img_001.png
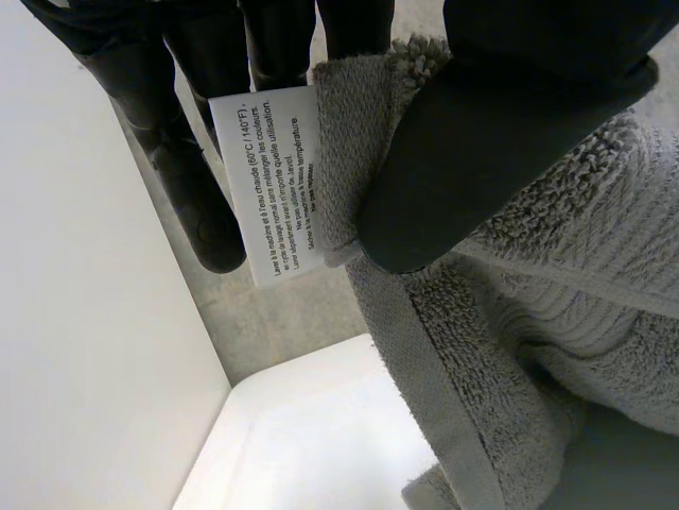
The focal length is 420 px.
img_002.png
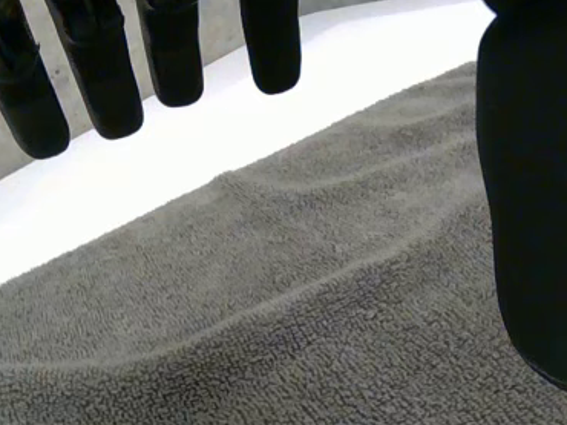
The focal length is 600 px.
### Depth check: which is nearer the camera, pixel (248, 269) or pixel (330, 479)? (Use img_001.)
Pixel (330, 479).

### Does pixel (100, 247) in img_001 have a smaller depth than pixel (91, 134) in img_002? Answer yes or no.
Yes.

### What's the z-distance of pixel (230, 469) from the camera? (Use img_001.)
Approximately 44.2 centimetres.

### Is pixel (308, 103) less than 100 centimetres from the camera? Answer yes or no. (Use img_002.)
Yes.

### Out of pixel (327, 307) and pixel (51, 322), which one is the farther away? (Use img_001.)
Pixel (327, 307).

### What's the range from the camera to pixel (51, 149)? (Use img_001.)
Approximately 44.1 centimetres.

